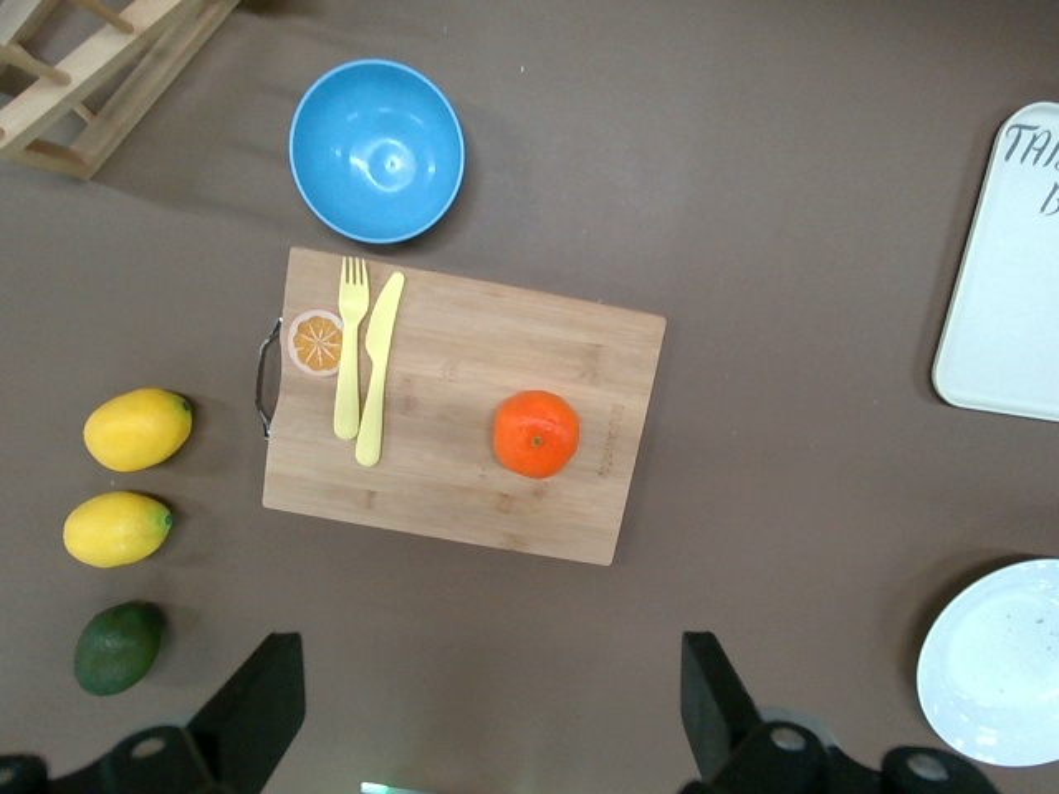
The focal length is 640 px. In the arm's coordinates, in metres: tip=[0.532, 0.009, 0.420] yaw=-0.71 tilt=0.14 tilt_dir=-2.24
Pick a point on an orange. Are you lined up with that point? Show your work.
Orange: at (535, 422)
Where the gripper would land: (520, 366)
Gap right in the picture ≈ 0.012 m
Gap up in the picture ≈ -0.037 m
Picture right, in the arm's axes = (cos(yaw), sin(yaw)) = (cos(-0.71), sin(-0.71)) = (0.758, -0.652)
Picture up, in the arm's axes = (-sin(yaw), cos(yaw)) = (0.652, 0.758)
Move = gap right · picture right + gap up · picture up = 0.012 · (0.758, -0.652) + (-0.037) · (0.652, 0.758) = (-0.015, -0.036) m
Target = tip + move = (0.532, 0.009) + (-0.015, -0.036) = (0.517, -0.027) m
Length of the move = √((-0.015)² + (-0.036)²) = 0.039 m
Lined up (within 0.02 m)? 0.039 ≥ 0.02, so no
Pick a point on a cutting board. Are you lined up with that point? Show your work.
Cutting board: at (475, 343)
Where the gripper would land: (520, 366)
Gap right in the picture ≈ -0.038 m
Gap up in the picture ≈ 0.021 m
Picture right, in the arm's axes = (cos(yaw), sin(yaw)) = (cos(-0.71), sin(-0.71)) = (0.758, -0.652)
Picture up, in the arm's axes = (-sin(yaw), cos(yaw)) = (0.652, 0.758)
Move = gap right · picture right + gap up · picture up = -0.038 · (0.758, -0.652) + 0.021 · (0.652, 0.758) = (-0.015, 0.041) m
Target = tip + move = (0.532, 0.009) + (-0.015, 0.041) = (0.517, 0.050) m
Length of the move = √((-0.015)² + 0.041²) = 0.044 m
Lined up (within 0.02 m)? 0.044 ≥ 0.02, so no
